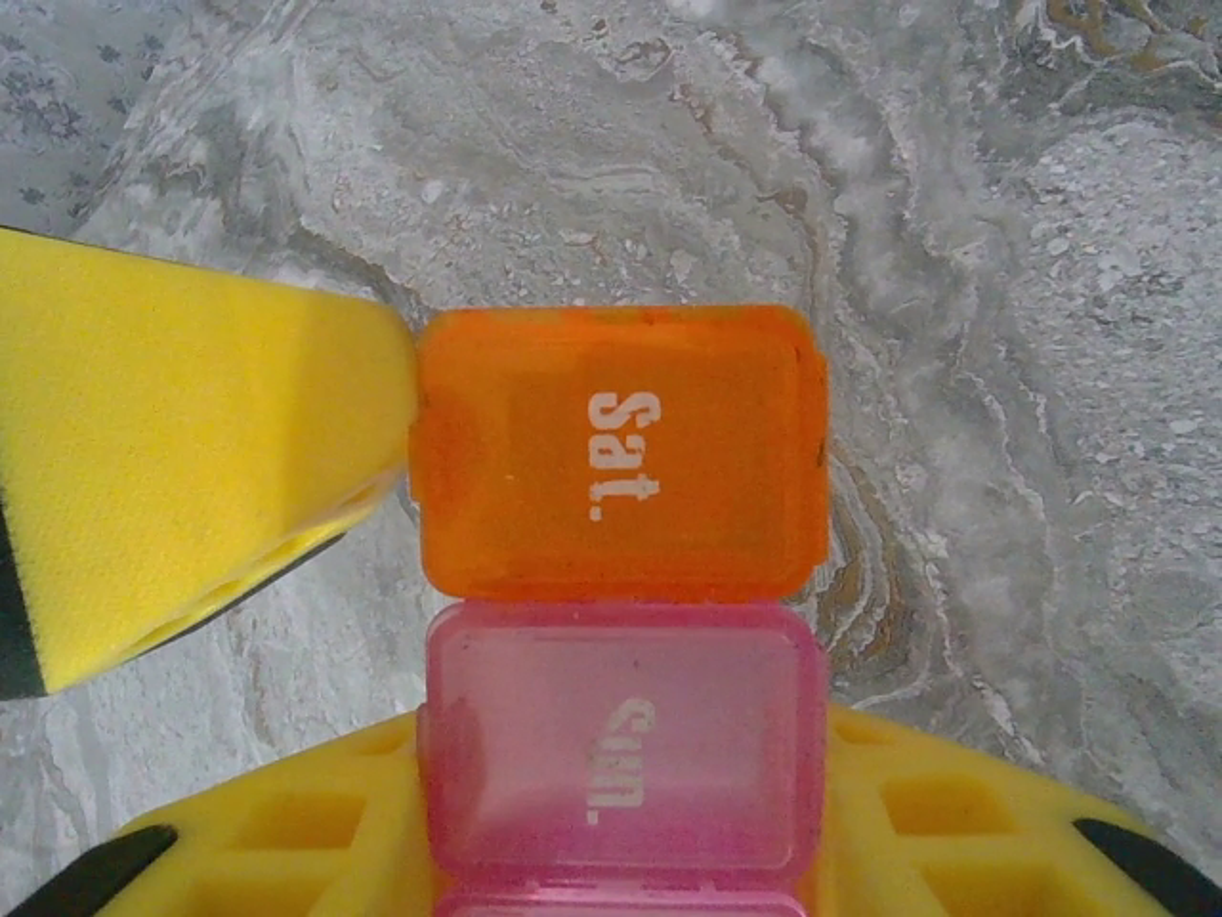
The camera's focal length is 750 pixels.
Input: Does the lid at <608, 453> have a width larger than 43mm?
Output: no
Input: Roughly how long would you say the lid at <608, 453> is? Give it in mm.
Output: I make the lid at <608, 453> about 40mm.
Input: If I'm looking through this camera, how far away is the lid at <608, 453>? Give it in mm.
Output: I'd estimate 72mm.
